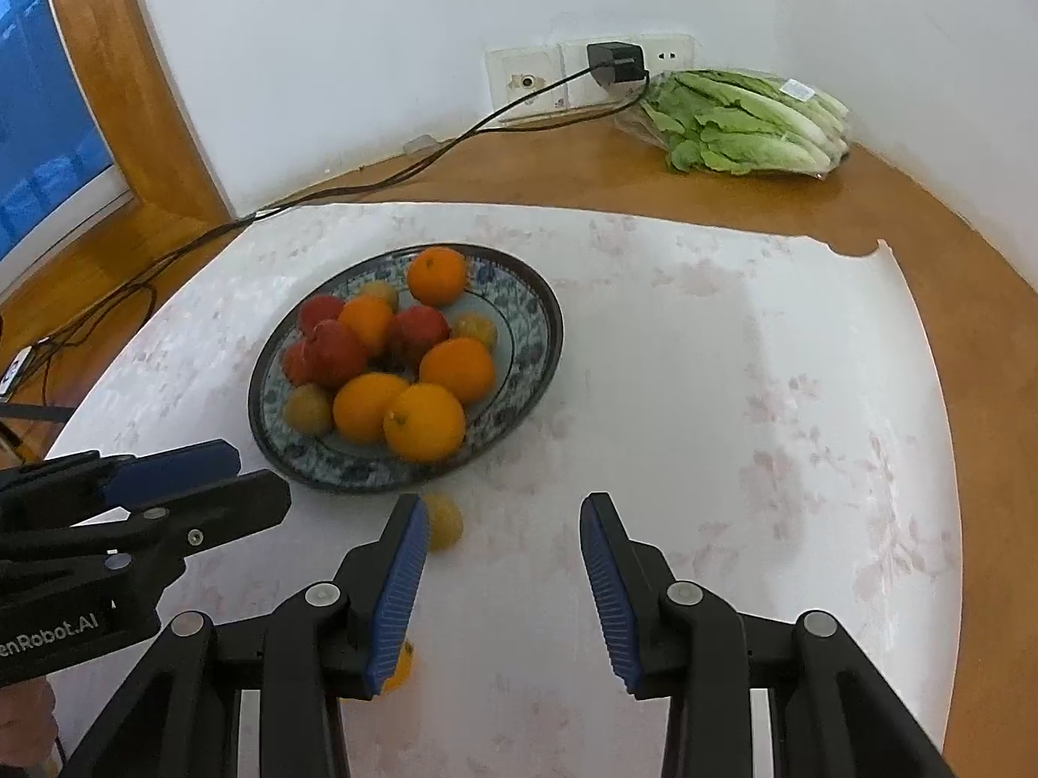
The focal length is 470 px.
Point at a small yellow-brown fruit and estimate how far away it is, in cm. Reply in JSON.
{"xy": [448, 520], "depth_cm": 17.6}
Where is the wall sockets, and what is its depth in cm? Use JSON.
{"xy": [573, 95], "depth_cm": 47.4}
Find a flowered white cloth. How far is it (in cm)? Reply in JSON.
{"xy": [772, 370], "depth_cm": 21.1}
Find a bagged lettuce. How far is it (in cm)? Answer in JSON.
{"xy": [749, 120], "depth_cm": 32.9}
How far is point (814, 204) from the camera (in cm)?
31.4
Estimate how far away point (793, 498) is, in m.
0.168
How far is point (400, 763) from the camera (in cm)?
13.0
